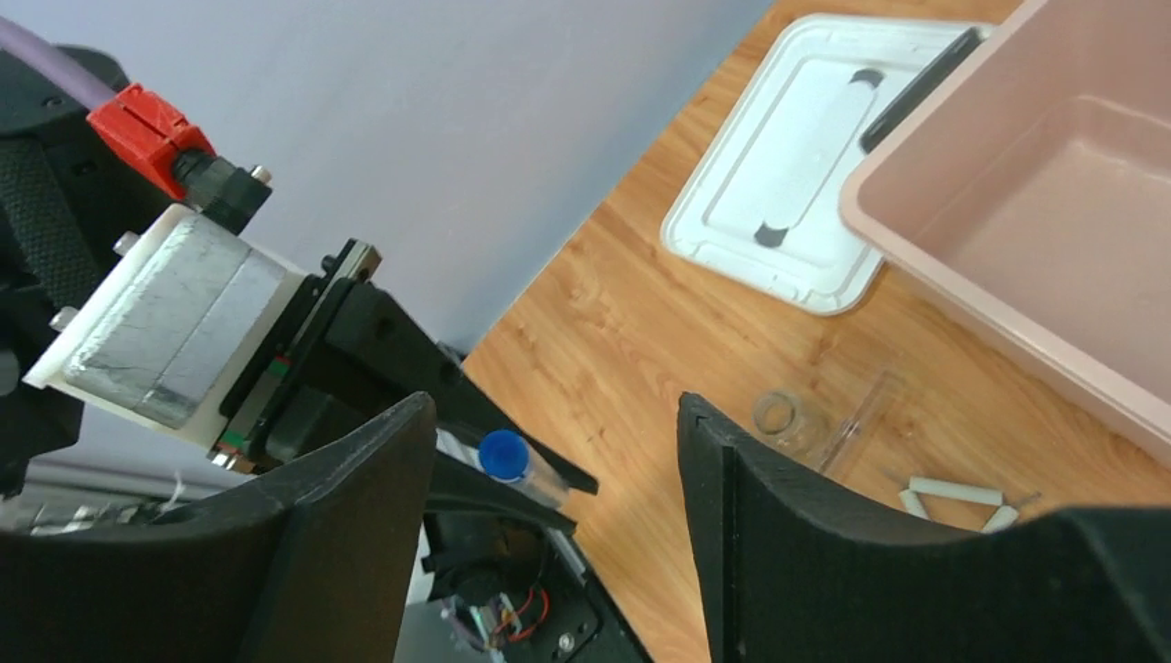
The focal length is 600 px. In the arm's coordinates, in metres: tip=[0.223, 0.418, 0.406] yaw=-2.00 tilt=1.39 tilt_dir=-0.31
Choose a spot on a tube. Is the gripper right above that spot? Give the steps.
Tube: at (31, 49)
Spot straight below the gripper: (848, 563)
Offset right in the image ≈ -0.110 m
Offset up in the image ≈ 0.093 m
Image right, in the arm's axes = (cos(yaw), sin(yaw)) = (cos(-2.00), sin(-2.00)) = (-0.416, -0.909)
Image up, in the arm's axes = (-sin(yaw), cos(yaw)) = (0.909, -0.416)
Move = offset right · image right + offset up · image up = -0.110 · (-0.416, -0.909) + 0.093 · (0.909, -0.416) = (0.130, 0.061) m
Goal = tip + move = (0.223, 0.418) + (0.130, 0.061) = (0.353, 0.479) m
Distance to move = √(0.130² + 0.061²) = 0.144 m
Lined up (within 0.02 m)? 0.144 ≥ 0.02, so no
